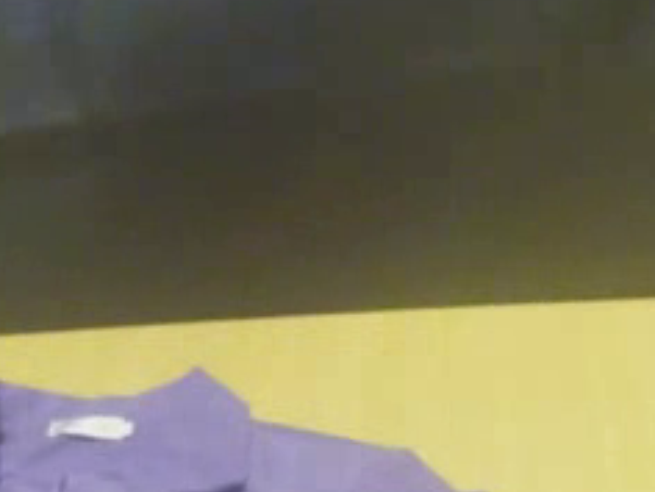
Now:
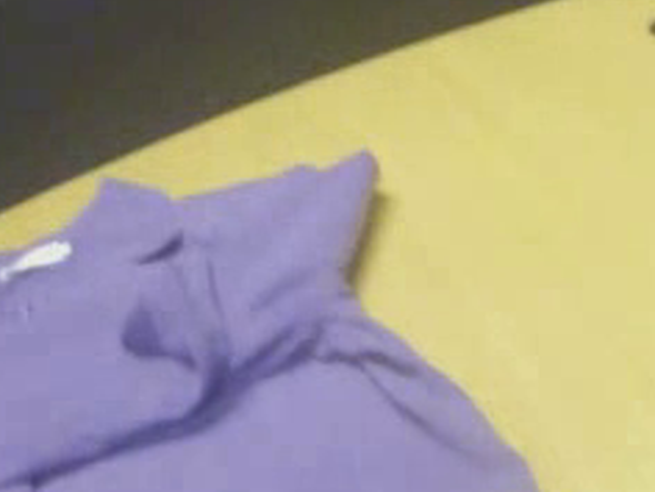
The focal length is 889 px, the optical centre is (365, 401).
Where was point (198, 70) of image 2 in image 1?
[352, 250]
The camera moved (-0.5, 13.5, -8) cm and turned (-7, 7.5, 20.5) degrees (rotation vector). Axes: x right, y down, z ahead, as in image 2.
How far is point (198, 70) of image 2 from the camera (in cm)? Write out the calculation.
Same point in image 1: (352, 250)
Lens distortion: too large to triangulate
Estimated depth ≈ 66.6 cm
